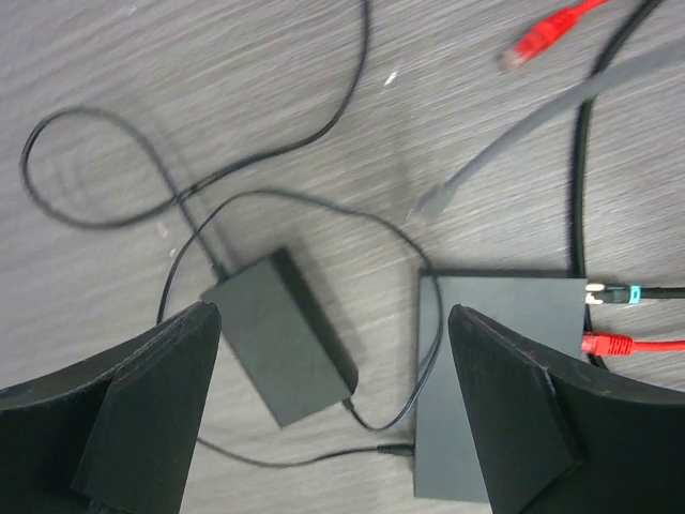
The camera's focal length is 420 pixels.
Which way do you tap the switch, left or right in this view, to close the gap between it and the black adapter brick at (277,337)?
left
If the gripper always grabs whichever remaining object is closest to the camera, would it grab the black adapter brick at (277,337) later than the switch?
yes
Suppose someone at the camera is told the switch is leftward of the black adapter brick at (277,337). Were they told the truth?
no
